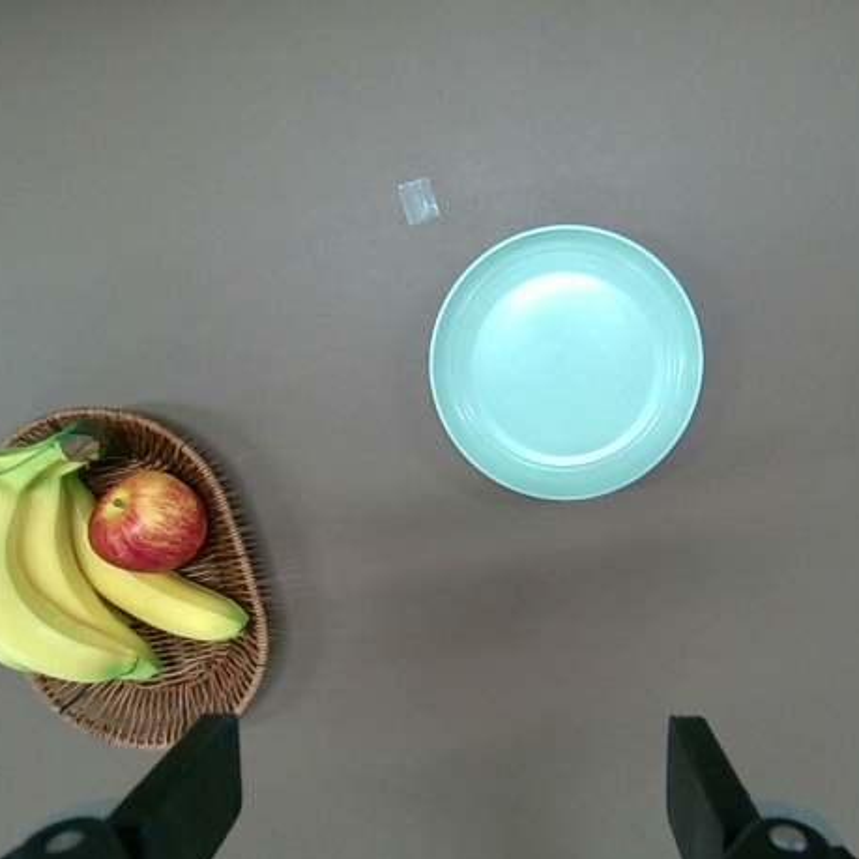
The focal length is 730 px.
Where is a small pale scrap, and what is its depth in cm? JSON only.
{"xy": [418, 201], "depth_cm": 52.5}
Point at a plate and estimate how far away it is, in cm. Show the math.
Location: (564, 347)
Edges: (429, 362), (702, 362)
Apparent size = 702 - 429 = 273 px
True size ≈ 19.7 cm
Depth = focal length × true size / apparent size = 730 × 19.7 / 273 = 52.7 cm
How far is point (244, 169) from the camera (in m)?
0.524
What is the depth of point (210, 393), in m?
0.554
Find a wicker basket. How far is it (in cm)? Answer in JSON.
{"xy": [203, 678], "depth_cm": 56.3}
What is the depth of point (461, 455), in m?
0.557
